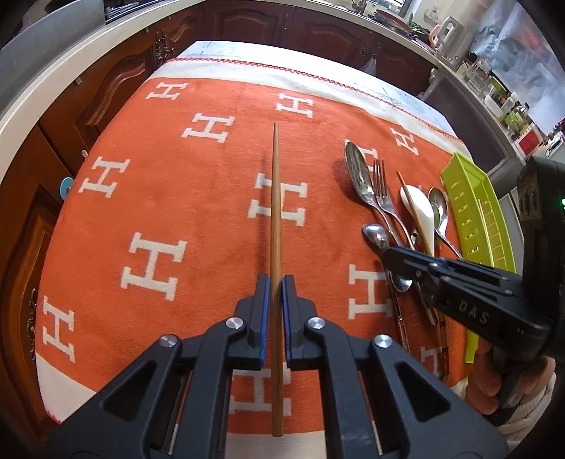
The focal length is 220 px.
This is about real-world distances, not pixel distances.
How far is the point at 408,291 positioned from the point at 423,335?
0.165ft

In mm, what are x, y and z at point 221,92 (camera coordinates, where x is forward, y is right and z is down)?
(237, -71, -167)

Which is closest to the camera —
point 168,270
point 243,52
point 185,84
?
point 168,270

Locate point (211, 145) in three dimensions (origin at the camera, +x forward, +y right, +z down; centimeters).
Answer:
(19.5, -6.3, -7.4)

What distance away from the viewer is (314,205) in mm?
188

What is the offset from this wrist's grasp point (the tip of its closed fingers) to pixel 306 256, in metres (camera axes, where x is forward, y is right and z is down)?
(0.035, 0.023, -0.008)

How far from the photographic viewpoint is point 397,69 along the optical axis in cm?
72.9

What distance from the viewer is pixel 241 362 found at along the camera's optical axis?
0.066m

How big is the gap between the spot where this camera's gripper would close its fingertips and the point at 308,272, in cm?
3.8

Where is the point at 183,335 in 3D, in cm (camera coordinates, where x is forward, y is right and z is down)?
(12.3, -6.3, 7.7)

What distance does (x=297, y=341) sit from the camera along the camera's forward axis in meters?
0.071

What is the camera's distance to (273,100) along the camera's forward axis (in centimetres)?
24.6

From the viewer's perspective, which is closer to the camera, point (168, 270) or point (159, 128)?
point (168, 270)

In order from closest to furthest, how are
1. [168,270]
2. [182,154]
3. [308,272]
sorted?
[168,270] < [308,272] < [182,154]

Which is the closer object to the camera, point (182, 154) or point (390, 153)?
point (182, 154)

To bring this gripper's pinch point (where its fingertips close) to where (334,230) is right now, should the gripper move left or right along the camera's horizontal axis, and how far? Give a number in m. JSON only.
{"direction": "right", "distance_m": 0.049}

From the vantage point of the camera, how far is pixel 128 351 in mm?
107

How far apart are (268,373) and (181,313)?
7.3cm

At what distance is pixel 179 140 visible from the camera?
0.629ft

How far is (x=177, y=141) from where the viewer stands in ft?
0.625

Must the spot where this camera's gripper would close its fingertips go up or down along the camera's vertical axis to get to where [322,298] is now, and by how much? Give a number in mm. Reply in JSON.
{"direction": "down", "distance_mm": 22}

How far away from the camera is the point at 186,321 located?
0.420 feet

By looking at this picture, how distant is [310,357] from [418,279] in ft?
0.367

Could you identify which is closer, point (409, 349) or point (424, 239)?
point (409, 349)

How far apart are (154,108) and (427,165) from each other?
383 mm

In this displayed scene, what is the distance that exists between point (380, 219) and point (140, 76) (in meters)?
0.539

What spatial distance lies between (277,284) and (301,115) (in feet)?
0.682
